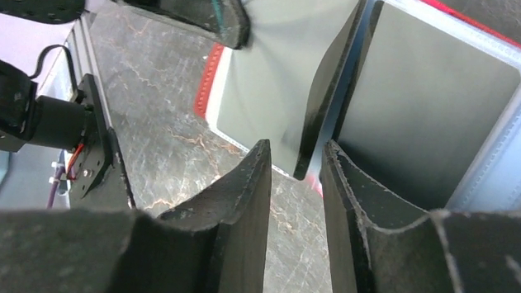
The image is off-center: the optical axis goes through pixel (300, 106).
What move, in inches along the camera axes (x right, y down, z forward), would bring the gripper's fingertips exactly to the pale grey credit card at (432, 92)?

1.7, -0.8, -1.5

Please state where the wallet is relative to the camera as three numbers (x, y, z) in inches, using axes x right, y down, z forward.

2.0, 0.2, 4.1

